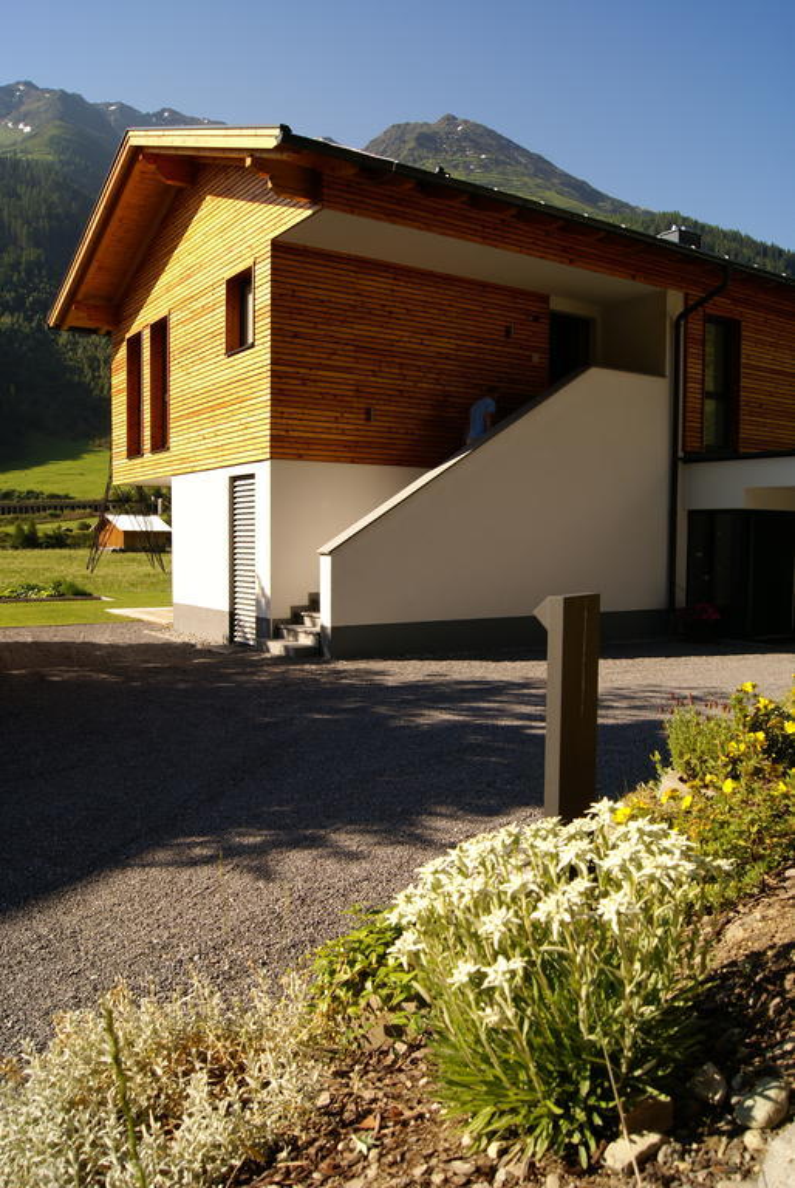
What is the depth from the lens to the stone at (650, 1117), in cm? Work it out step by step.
Edges: (625, 1115), (673, 1115)
Physical size across the line of sight ≈ 11.4 cm
Size in the image = 673 − 625 = 48 px
Focal length ≈ 920 px
Distance = focal length × physical size / size in the image = 920 × 11.4 / 48 = 218.5 cm
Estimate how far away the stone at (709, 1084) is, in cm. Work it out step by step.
Edges: (691, 1078), (726, 1097)
Physical size across the line of sight ≈ 10.0 cm
Size in the image = √((726 − 691)² + (1097 − 1078)²) = 40 px
Distance = focal length × physical size / size in the image = 920 × 10.0 / 40 = 230.0 cm
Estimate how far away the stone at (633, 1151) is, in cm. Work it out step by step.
Edges: (603, 1166), (662, 1136)
Physical size across the line of sight ≈ 15.3 cm
Size in the image = √((662 − 603)² + (1166 − 1136)²) = 66 px
Distance = focal length × physical size / size in the image = 920 × 15.3 / 66 = 213.3 cm
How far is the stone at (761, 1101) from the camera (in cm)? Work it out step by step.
Edges: (733, 1104), (789, 1104)
Physical size across the line of sight ≈ 13.3 cm
Size in the image = 789 − 733 = 56 px
Distance = focal length × physical size / size in the image = 920 × 13.3 / 56 = 218.5 cm
